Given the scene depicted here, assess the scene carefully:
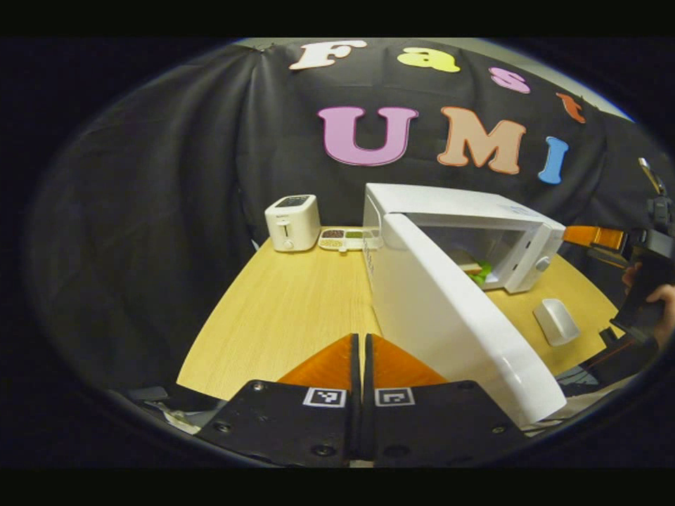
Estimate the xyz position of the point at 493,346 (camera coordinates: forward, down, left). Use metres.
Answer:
(0.097, 0.062, -0.089)

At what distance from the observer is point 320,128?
0.644 meters

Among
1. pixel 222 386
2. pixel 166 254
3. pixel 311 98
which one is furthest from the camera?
pixel 311 98

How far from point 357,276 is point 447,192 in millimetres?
317

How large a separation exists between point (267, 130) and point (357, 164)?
0.348 meters

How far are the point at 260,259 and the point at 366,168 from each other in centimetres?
47.5

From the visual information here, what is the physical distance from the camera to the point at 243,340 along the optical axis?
0.351m

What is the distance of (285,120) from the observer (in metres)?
0.630

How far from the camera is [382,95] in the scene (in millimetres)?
540

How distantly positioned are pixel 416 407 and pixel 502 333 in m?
0.089

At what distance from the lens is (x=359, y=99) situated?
0.562m

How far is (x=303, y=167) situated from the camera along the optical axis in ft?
2.374

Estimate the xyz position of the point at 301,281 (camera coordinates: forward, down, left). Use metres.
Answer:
(0.524, 0.076, 0.087)

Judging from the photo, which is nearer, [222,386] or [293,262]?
[222,386]

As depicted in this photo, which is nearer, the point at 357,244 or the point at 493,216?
the point at 493,216

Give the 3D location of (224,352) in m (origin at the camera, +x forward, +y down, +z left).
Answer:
(0.320, 0.193, 0.201)

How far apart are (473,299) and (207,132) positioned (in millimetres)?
793

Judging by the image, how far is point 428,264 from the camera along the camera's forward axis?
18.8cm

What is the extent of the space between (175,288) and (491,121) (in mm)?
1159

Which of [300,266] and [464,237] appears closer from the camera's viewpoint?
[464,237]

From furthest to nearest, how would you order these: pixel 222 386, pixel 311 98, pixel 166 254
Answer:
pixel 311 98 > pixel 166 254 > pixel 222 386

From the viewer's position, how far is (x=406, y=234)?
0.249 metres

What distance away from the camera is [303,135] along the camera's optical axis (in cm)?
66.1
